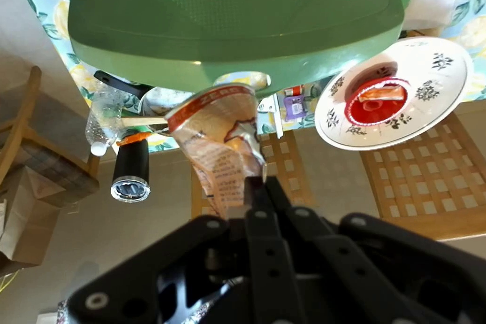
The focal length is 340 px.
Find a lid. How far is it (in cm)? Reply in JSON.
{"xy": [232, 37], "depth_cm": 23.7}
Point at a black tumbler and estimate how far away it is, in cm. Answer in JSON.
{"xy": [131, 164], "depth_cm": 84.5}
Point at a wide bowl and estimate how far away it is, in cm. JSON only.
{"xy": [446, 73], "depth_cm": 76.9}
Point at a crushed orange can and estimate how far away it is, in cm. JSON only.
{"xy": [223, 145], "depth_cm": 16.7}
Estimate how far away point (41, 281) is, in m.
1.781
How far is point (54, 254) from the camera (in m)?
1.859
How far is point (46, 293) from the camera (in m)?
1.735
